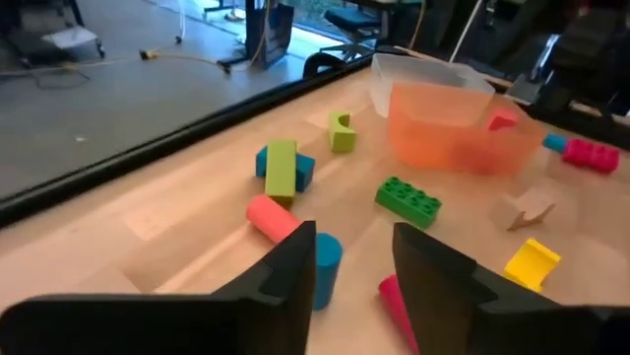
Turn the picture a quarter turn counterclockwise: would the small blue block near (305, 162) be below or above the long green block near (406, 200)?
below
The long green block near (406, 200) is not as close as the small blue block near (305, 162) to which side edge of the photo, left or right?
left
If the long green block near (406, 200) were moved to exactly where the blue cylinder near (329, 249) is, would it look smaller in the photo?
no
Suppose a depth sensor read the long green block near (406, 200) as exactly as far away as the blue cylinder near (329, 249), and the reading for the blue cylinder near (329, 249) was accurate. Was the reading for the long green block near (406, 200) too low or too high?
too low
